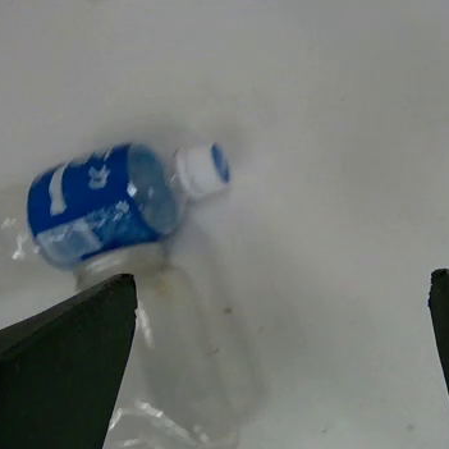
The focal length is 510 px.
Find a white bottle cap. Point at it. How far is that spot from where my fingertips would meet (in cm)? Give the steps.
Where the fingertips would meet: at (282, 282), depth ≈ 14.9 cm
White bottle cap: at (202, 168), depth ≈ 28.5 cm
Ahead = object depth − fingertip depth = 28.5 − 14.9 = 13.6 cm
Right of the fingertips ≈ -5.0 cm
Down from the fingertips ≈ -4.7 cm
Straight-line distance = √(ahead² + right² + down²) = √(13.6² + (-5.0)² + (-4.7)²) = 15.2 cm
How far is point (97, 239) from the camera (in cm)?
28.3
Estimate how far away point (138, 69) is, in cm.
34.6
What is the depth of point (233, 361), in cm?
31.4
